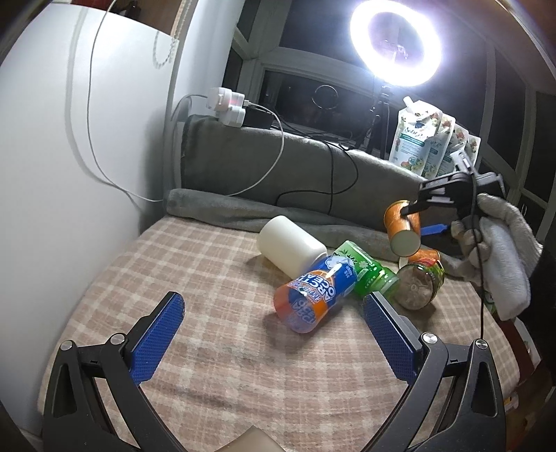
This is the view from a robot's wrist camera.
How about the white bottle located at x=282, y=242, does it exceed 0.03 m across? Answer yes or no.
Answer: yes
Need depth of the white bottle located at x=282, y=242 from the camera.
Answer: 0.312 m
